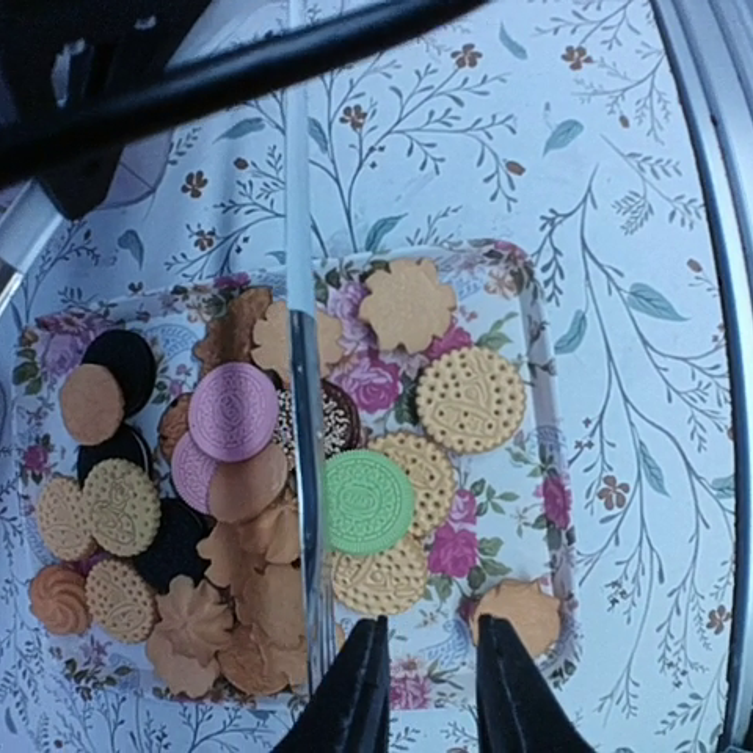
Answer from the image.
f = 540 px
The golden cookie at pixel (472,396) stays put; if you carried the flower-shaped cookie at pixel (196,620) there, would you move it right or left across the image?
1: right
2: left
1: right

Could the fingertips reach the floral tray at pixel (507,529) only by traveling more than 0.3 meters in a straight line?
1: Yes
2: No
2: No

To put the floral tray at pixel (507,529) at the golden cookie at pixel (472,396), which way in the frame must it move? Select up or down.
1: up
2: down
1: up

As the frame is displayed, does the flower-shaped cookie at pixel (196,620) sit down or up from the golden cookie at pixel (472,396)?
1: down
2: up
1: down

